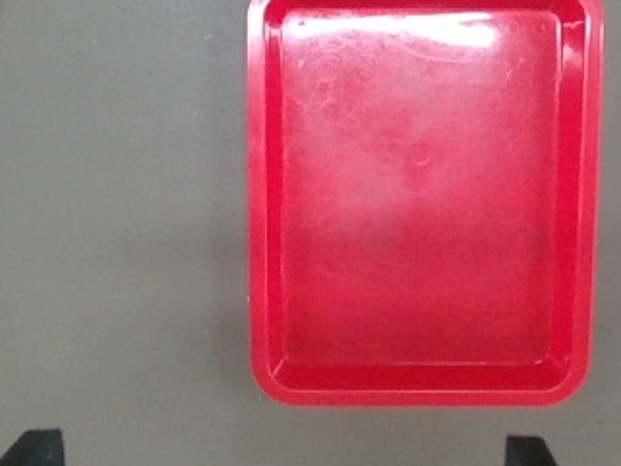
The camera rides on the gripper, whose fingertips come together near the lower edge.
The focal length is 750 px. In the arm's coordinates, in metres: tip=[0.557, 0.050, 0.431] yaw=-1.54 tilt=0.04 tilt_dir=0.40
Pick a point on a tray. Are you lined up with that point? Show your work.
Tray: pixel (424, 132)
Going straight down, the gripper lands at: (330, 210)
Offset right in the picture ≈ 0.074 m
Offset up in the picture ≈ 0.061 m
Picture right, in the arm's axes = (cos(yaw), sin(yaw)) = (cos(-1.54), sin(-1.54)) = (0.031, -1.000)
Picture up, in the arm's axes = (-sin(yaw), cos(yaw)) = (1.000, 0.031)
Move = offset right × picture right + offset up × picture up = 0.074 × (0.031, -1.000) + 0.061 × (1.000, 0.031) = (0.063, -0.072) m
Target = tip + move = (0.557, 0.050) + (0.063, -0.072) = (0.620, -0.022) m
Distance to move = √(0.063² + (-0.072)²) = 0.096 m
Lined up (within 0.02 m)? 0.096 ≥ 0.02, so no
